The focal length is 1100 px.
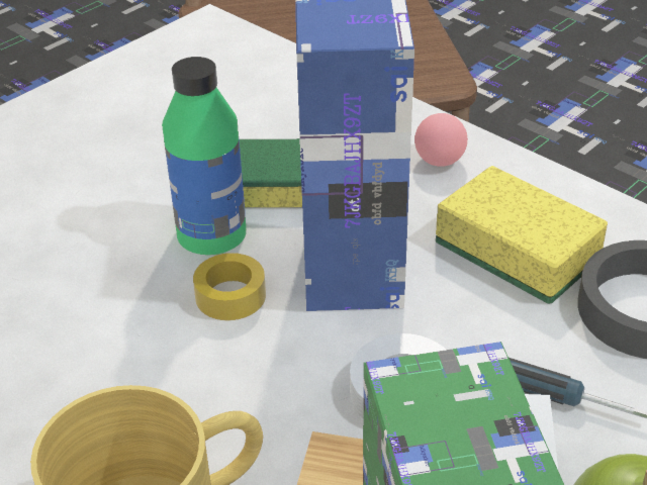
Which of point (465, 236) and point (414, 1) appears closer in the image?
point (465, 236)

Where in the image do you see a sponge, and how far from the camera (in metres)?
[520,232], 0.767 metres

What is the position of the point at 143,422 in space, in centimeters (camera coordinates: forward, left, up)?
(62.0, 10.2, -10.2)

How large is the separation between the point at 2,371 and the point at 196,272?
5.69 inches

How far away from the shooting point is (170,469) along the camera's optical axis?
2.107 ft

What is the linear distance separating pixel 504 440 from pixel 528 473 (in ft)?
0.057

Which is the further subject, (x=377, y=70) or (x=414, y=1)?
(x=414, y=1)

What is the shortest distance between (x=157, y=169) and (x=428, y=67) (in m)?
0.950

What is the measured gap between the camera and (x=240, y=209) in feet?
2.636

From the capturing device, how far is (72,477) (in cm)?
61.9

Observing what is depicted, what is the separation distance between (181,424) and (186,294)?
0.185m

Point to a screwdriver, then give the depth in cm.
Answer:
(561, 387), 68.2 cm

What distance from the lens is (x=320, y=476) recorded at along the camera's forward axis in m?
0.574

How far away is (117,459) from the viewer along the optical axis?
0.637 meters

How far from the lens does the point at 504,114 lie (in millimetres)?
2488

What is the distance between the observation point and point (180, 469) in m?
0.637

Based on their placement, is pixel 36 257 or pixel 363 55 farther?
pixel 36 257

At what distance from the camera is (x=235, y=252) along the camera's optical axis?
2.667 ft

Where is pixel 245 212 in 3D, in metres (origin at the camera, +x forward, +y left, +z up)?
(0.822, 0.059, 0.022)

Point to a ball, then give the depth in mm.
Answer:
(441, 139), 861 mm

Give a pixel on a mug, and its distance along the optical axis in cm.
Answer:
(136, 442), 63.1 cm
